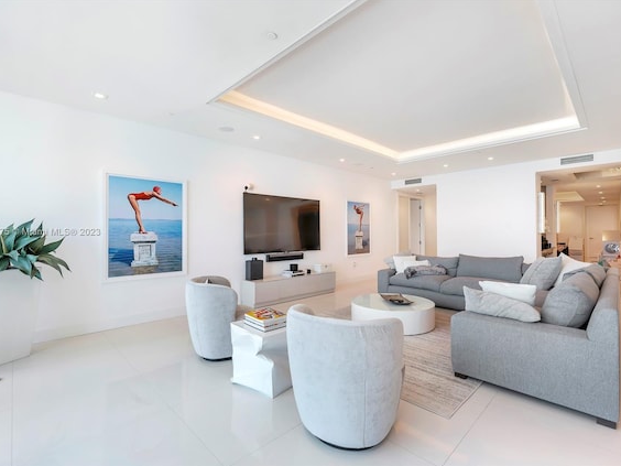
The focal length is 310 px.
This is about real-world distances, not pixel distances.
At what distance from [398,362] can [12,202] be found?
4198mm

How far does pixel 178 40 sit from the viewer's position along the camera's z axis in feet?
7.75

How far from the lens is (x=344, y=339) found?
5.33 feet

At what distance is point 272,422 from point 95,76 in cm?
338

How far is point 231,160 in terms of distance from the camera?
5.17 m

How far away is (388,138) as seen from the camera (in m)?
5.34

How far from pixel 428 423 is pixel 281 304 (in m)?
3.53

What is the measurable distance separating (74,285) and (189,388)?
2.33 meters

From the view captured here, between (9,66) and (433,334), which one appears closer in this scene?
(9,66)

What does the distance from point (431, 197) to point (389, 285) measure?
611cm

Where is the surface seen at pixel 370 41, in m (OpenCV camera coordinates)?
(0.51, -1.61, 2.60)

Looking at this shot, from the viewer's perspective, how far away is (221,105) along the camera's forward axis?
3.58 m

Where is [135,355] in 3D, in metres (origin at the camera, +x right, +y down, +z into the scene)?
(-1.78, 1.25, 3.16)

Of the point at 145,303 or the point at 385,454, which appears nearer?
the point at 385,454

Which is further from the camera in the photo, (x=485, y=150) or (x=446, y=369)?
(x=485, y=150)

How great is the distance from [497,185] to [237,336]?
257 inches

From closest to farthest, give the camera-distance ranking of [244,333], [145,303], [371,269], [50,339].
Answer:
[244,333], [50,339], [145,303], [371,269]

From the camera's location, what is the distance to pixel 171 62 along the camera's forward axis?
267cm

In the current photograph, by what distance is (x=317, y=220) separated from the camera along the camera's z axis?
256 inches

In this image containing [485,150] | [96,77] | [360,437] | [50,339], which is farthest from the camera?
[485,150]

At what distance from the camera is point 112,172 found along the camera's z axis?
398 centimetres

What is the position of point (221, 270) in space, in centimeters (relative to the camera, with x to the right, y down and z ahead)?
(-144, 61, 505)

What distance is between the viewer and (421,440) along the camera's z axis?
1874 mm
